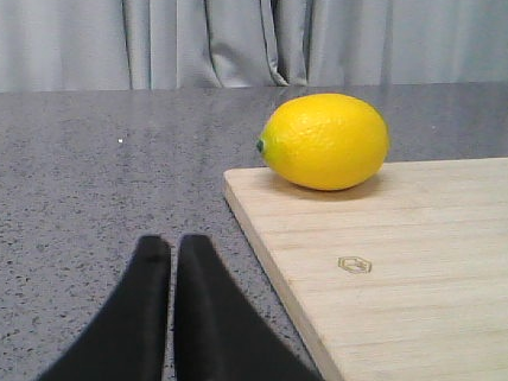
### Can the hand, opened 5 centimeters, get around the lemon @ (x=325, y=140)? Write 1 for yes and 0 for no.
0

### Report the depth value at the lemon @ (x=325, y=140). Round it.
~37 centimeters.

